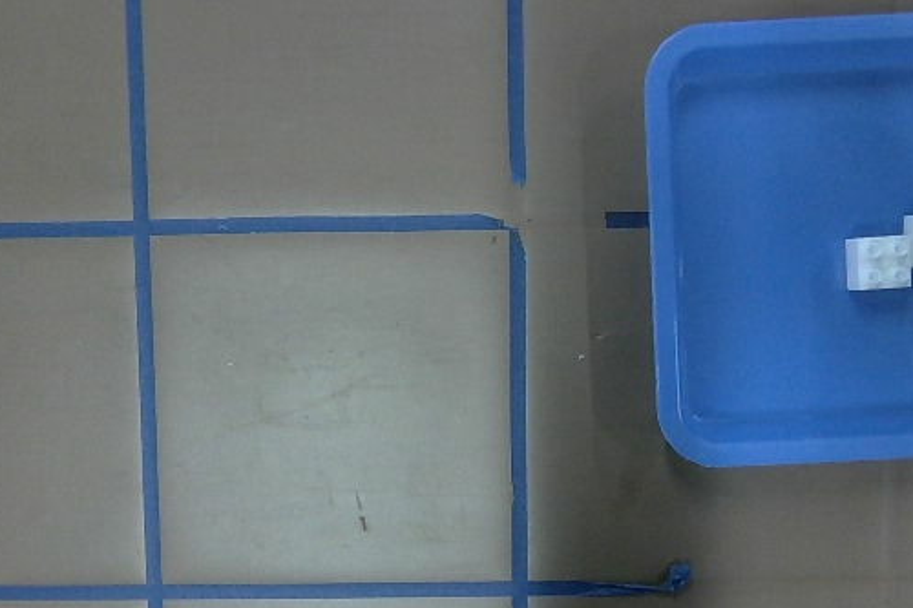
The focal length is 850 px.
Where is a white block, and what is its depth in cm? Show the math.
Position in the image: (879, 258)
Opposite edges: (846, 262), (910, 262)
Size in pixels = 910 − 846 = 64 px
True size ≈ 3.7 cm
Distance from the camera = focal length × true size ÷ size in pixels = 850 × 3.7 ÷ 64 = 49.1 cm
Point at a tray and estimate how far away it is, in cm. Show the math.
Position in the image: (798, 134)
Opposite edges: (854, 18), (872, 457)
Size in pixels = √((872 − 854)² + (457 − 18)²) = 439 px
True size ≈ 26.3 cm
Distance from the camera = focal length × true size ÷ size in pixels = 850 × 26.3 ÷ 439 = 50.9 cm
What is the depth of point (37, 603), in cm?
56.0
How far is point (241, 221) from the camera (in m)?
0.54
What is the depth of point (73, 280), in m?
0.55
